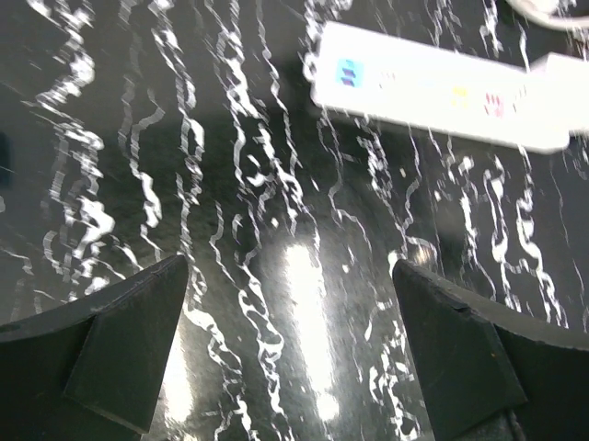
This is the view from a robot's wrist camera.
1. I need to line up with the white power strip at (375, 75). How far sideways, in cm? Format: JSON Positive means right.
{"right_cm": 8.2}
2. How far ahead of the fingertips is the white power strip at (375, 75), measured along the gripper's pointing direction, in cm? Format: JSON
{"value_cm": 27.7}
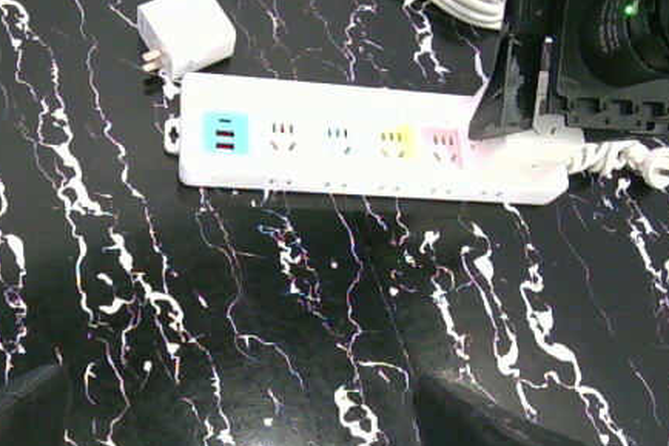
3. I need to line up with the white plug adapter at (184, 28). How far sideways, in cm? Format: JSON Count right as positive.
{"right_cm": -5.0}
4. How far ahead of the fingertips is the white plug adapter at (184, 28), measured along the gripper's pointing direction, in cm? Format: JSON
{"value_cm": 36.4}
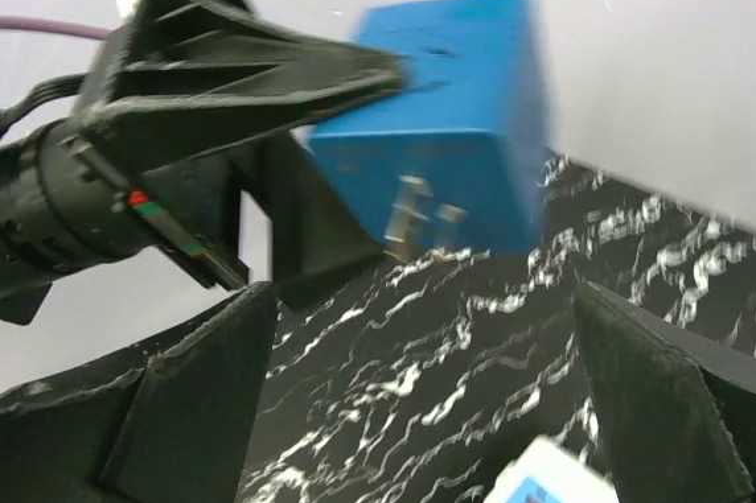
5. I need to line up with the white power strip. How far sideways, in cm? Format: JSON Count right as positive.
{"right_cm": 9.3}
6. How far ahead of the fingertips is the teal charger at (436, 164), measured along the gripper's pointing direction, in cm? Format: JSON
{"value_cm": 2.0}
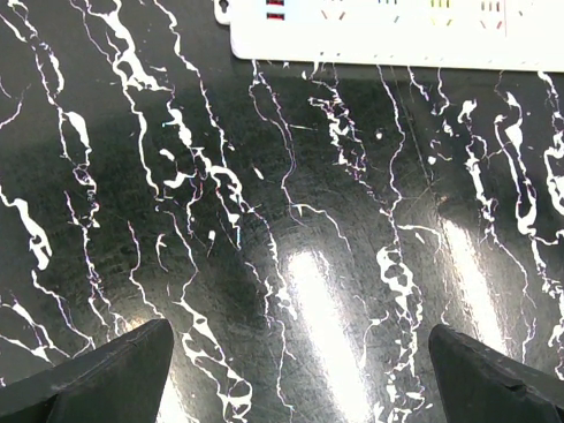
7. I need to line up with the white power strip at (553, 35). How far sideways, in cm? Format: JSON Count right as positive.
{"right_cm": 19.4}
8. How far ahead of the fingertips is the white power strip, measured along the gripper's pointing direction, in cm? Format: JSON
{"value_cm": 29.3}
